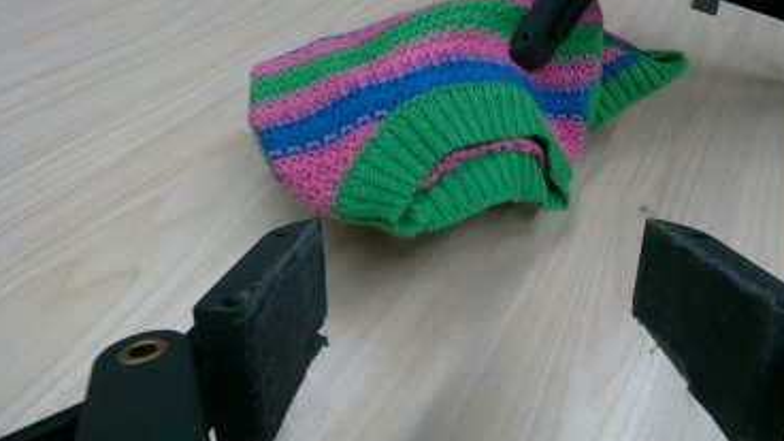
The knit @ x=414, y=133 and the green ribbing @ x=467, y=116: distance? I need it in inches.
0.8 in or so.
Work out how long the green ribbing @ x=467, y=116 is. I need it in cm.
Roughly 8.0 cm at its longest.
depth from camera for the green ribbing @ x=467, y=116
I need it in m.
That's 0.166 m.
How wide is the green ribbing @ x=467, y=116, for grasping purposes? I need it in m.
Around 0.047 m, I'd say.
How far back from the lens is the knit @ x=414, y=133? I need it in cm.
Somewhere near 16.2 cm.
